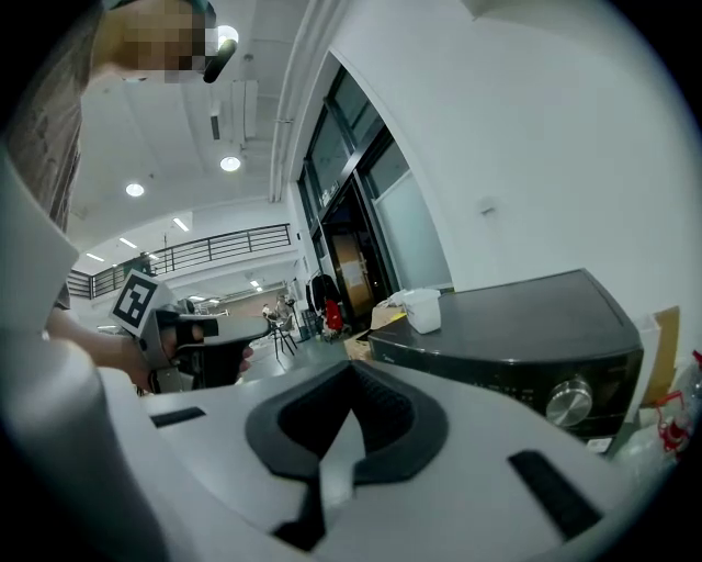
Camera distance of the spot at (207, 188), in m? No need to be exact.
3.81 meters
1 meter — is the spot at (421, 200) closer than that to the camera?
no
